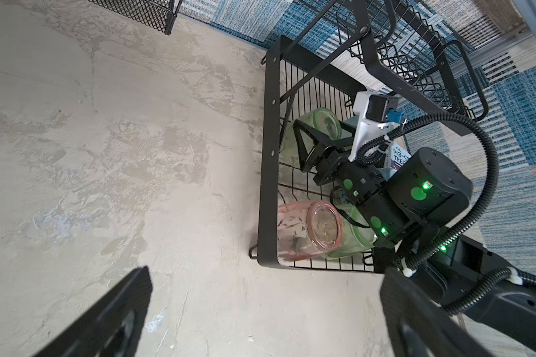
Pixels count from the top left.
1. Say the depth of the green tumbler at (350, 237).
A. 881 mm
B. 571 mm
C. 240 mm
D. 370 mm
D
2. Say the depth of the peach-pink cup at (293, 233).
A. 341 mm
B. 492 mm
A
3. Do we move right or left to line up with the peach-pink cup at (293, 233)?
A. right
B. left
A
4. how far left-right is the green tumbler at (350, 237) relative to the hand
A. right: 124 mm
B. left: 124 mm
A
